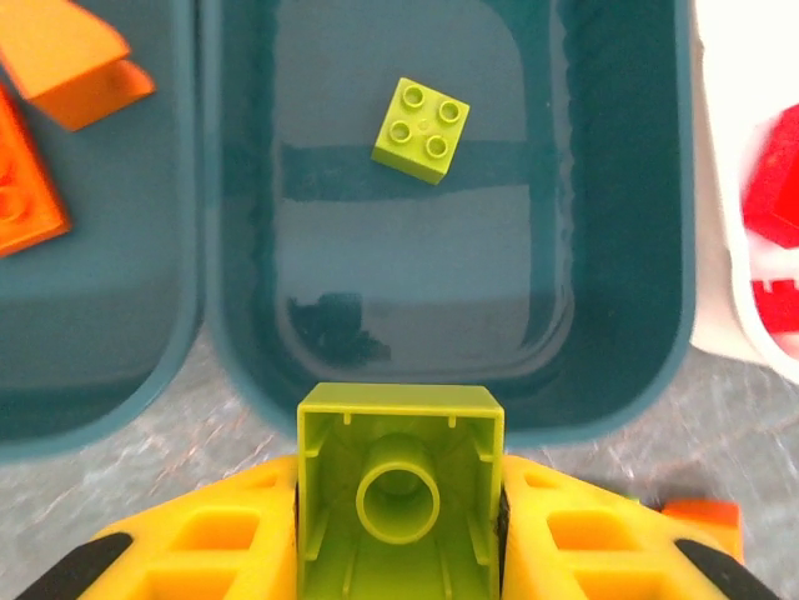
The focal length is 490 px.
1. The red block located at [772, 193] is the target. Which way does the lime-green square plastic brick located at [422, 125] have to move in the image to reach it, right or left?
Right
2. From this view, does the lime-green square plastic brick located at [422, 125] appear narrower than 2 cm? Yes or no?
No
